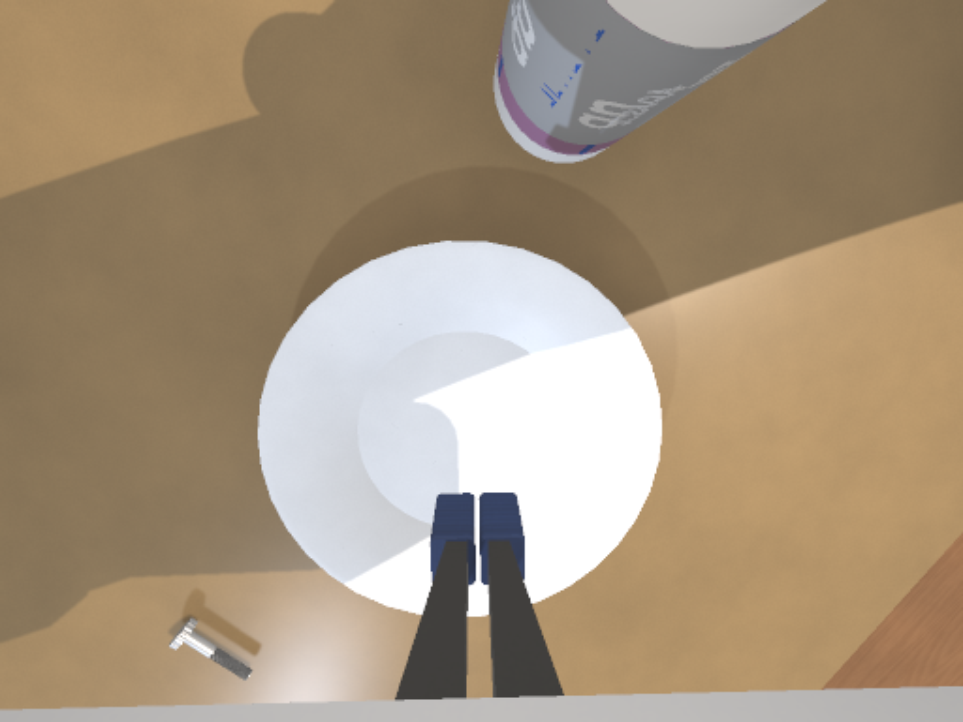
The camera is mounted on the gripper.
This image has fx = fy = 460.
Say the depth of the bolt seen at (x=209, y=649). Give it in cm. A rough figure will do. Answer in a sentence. It's about 20 cm away.
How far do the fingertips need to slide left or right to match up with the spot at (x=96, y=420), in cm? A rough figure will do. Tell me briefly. Estimate: 15 cm to the left.
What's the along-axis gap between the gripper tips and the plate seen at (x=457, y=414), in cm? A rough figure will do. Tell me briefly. Close to 7 cm.
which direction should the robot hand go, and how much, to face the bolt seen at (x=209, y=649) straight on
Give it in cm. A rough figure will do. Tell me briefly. 12 cm to the left and 11 cm down.
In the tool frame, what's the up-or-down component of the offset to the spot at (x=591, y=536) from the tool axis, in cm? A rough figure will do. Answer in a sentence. I'd say 5 cm down.
